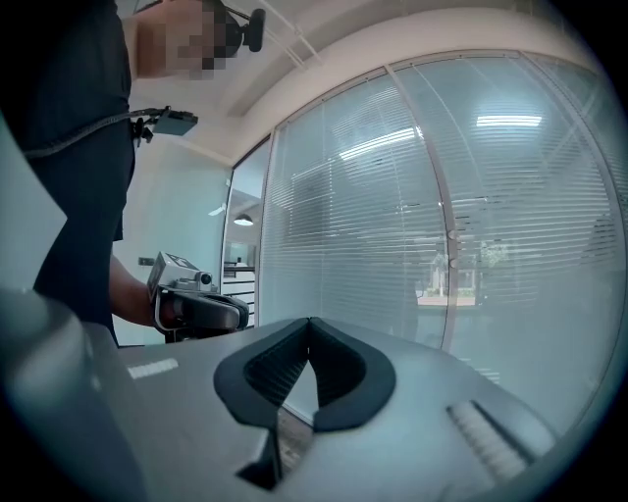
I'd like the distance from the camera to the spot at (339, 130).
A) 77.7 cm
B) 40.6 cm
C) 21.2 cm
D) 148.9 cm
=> A
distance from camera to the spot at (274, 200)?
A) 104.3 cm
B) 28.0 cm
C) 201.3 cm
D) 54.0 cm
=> A
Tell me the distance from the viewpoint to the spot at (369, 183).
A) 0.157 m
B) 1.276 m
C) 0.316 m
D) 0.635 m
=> D
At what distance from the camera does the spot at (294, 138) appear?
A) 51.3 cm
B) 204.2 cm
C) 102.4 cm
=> C
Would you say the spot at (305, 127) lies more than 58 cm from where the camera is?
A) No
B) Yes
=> B
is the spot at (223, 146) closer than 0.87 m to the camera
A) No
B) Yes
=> A
